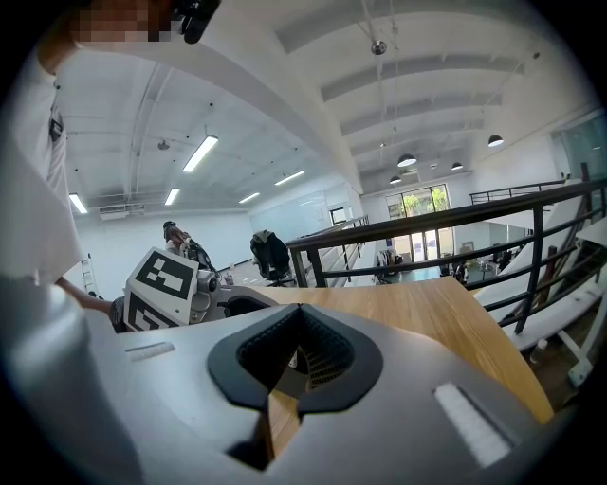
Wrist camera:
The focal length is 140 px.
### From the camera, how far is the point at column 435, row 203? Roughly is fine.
15 ft

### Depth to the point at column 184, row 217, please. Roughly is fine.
15 ft

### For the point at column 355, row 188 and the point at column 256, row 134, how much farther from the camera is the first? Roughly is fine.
7 ft

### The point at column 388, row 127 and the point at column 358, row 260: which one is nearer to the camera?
the point at column 358, row 260

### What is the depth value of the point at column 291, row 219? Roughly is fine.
19 ft

